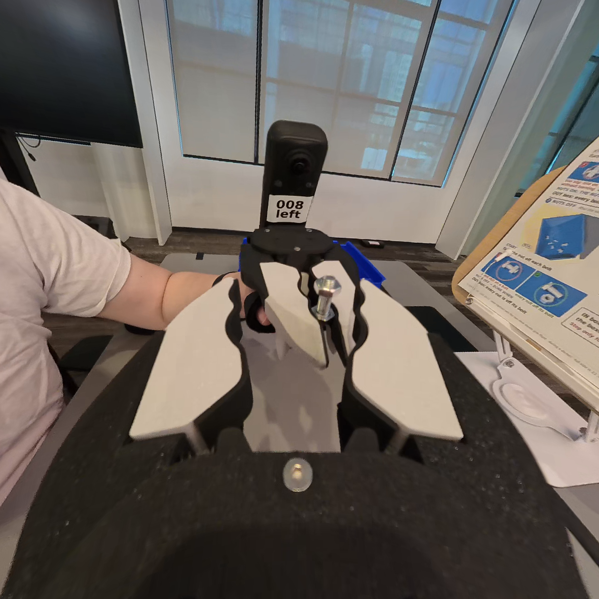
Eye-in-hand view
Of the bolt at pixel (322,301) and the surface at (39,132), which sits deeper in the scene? the surface at (39,132)
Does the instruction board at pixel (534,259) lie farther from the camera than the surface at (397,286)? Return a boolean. false
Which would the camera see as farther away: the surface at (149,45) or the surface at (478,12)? the surface at (478,12)
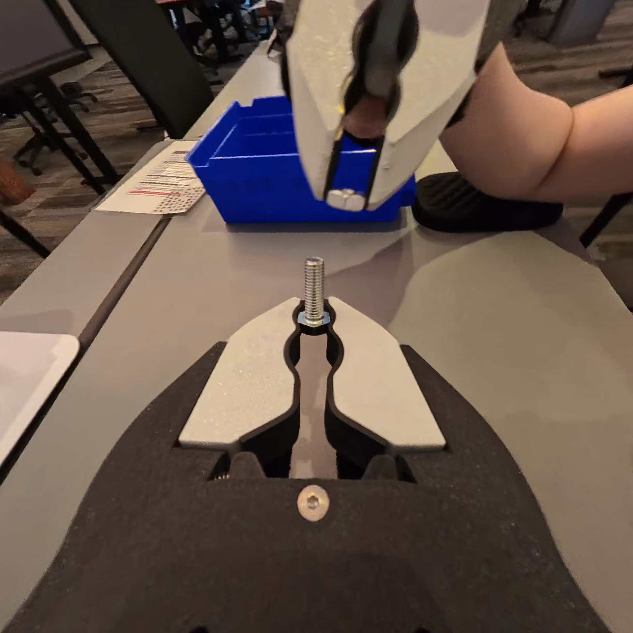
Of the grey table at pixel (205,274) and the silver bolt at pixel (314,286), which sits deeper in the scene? the grey table
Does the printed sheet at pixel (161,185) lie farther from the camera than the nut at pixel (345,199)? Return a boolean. true
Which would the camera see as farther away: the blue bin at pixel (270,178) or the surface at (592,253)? the surface at (592,253)
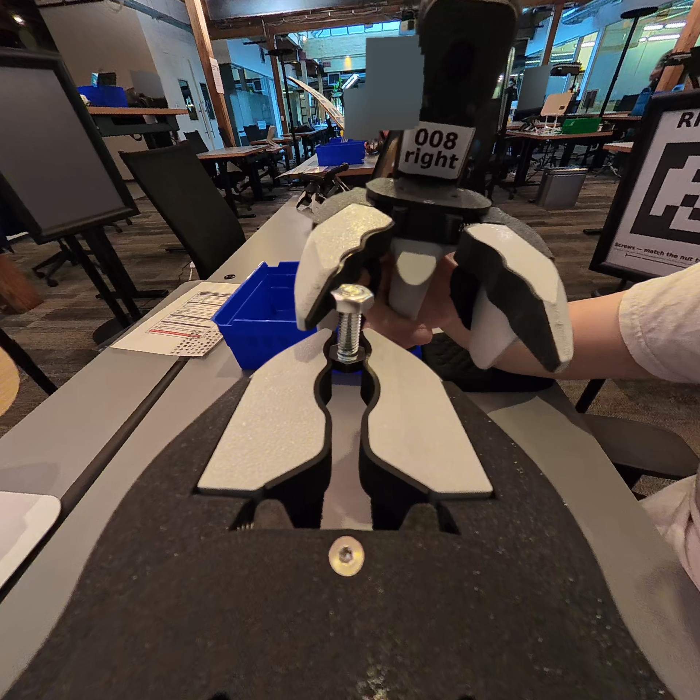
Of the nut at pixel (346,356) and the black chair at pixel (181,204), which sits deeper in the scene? the black chair
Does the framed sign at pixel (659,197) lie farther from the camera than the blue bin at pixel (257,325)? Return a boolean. true
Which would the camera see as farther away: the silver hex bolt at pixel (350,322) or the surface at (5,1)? the surface at (5,1)
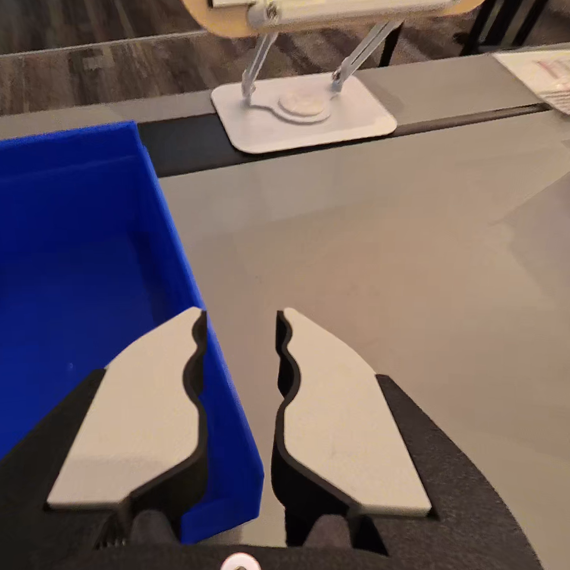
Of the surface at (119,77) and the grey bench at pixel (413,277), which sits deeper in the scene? the surface at (119,77)
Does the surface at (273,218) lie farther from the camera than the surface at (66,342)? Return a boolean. true
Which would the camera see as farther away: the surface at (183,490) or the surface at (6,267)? the surface at (6,267)
